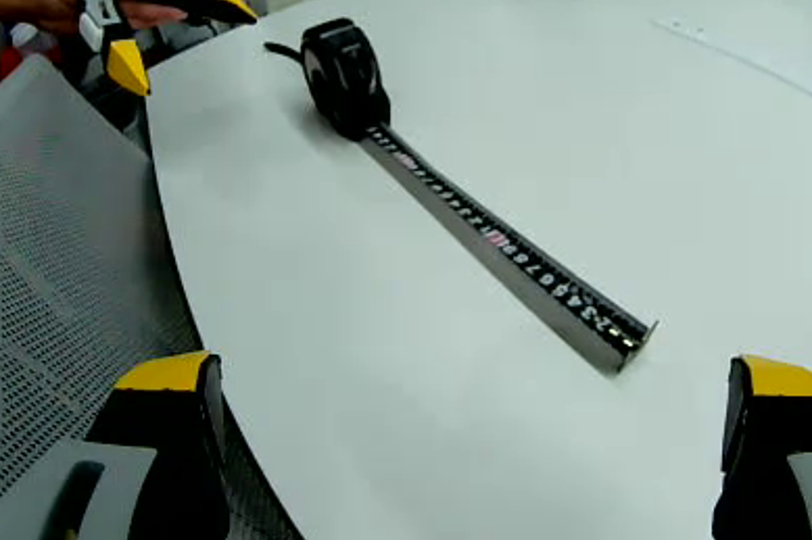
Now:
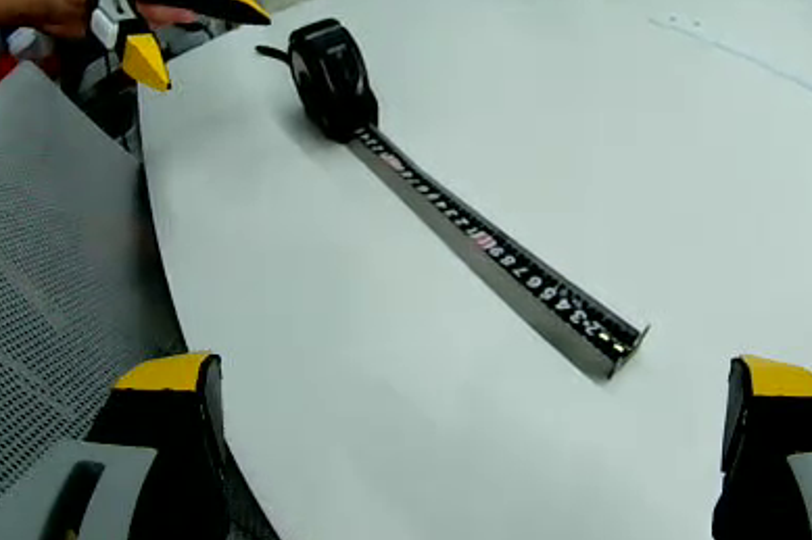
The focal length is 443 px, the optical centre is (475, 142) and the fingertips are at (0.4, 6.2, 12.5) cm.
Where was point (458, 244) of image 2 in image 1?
[471, 242]
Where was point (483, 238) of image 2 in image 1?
[496, 237]
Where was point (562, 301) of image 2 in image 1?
[573, 297]
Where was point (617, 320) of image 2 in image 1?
[626, 316]
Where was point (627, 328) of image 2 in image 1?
[635, 324]
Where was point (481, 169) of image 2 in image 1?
[491, 169]
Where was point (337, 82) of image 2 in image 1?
[350, 80]
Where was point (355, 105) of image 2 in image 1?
[368, 103]
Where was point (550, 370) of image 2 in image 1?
[559, 364]
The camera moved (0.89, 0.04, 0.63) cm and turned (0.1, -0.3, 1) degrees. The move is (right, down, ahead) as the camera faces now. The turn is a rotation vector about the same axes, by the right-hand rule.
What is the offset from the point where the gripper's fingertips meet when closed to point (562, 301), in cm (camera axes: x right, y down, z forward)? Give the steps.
In image 1: (573, 297)
Lens distortion: too large to triangulate
Estimated depth ≈ 20.1 cm
Right of the camera ≈ 4.2 cm
Down from the camera ≈ 7.7 cm
From the fingertips = (right, down, depth) − fingertips = (4.2, 7.7, 20.1) − (0.4, 6.2, 12.5) = (3.8, 1.5, 7.6) cm
Between the fingers? no
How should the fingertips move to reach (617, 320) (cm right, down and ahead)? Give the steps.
In image 1: (626, 316)
Lens distortion: too large to triangulate
Estimated depth ≈ 18.7 cm
Right of the camera ≈ 6.6 cm
Down from the camera ≈ 8.3 cm
From the fingertips = (right, down, depth) − fingertips = (6.6, 8.3, 18.7) − (0.4, 6.2, 12.5) = (6.2, 2.1, 6.2) cm
Between the fingers? no
